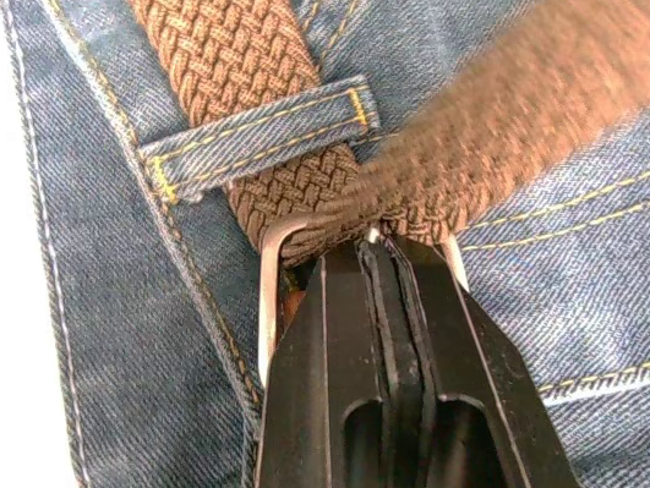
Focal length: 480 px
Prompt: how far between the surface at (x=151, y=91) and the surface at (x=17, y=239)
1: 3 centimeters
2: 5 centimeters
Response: 2

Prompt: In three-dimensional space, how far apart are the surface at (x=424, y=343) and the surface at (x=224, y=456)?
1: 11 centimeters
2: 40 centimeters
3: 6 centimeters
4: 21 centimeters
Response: 3

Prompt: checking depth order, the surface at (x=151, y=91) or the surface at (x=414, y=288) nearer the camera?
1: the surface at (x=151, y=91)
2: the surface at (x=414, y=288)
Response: 2

